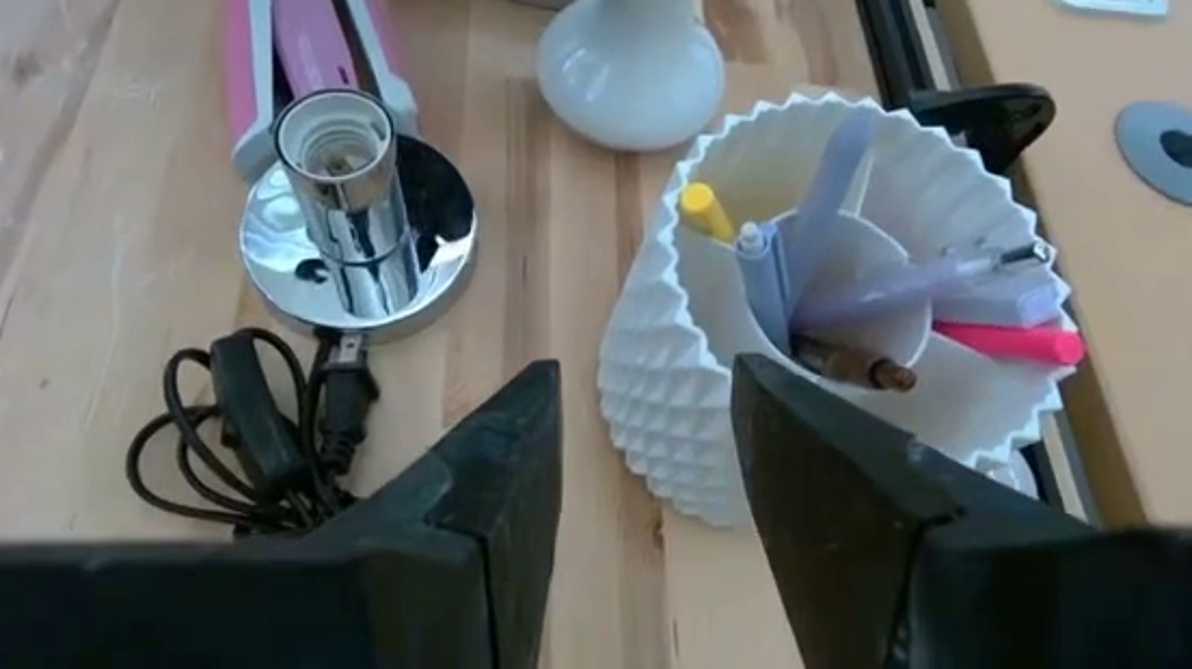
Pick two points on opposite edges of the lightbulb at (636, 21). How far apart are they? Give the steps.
Actual span ~ 7.0 cm
Edge pixels: (551, 21), (698, 21)
Apparent span = 698 - 551 = 147 px
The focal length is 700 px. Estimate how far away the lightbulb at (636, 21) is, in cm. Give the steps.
Distance = focal length * actual span / apparent span = 700 * 7.0 / 147 = 33.3 cm
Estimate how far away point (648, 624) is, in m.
0.26
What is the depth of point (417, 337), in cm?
29.2
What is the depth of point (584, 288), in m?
0.31
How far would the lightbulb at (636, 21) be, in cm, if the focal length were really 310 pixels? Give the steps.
Distance = focal length * actual span / apparent span = 310 * 7.0 / 147 = 14.8 cm
